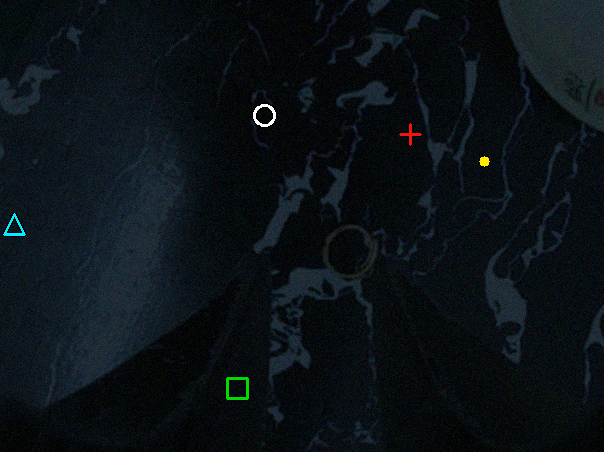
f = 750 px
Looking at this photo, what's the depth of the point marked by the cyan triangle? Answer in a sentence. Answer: The z-distance from the camera to the point marked by the cyan triangle is 28.4cm.
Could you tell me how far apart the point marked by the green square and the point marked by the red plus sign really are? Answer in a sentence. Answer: As the crow flies, the point marked by the green square to the point marked by the red plus sign is 21.2cm.
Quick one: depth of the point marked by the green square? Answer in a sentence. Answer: The picture puts the point marked by the green square at a depth of 9.5cm.
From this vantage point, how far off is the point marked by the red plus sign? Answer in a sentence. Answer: From where the picture was taken, the point marked by the red plus sign is about 29.3cm away.
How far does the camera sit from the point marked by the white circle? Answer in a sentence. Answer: Relative to the camera, the point marked by the white circle sits at a depth of 28.5cm.
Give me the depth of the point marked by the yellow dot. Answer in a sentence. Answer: Looking through the camera, the point marked by the yellow dot is about 29.8cm away.
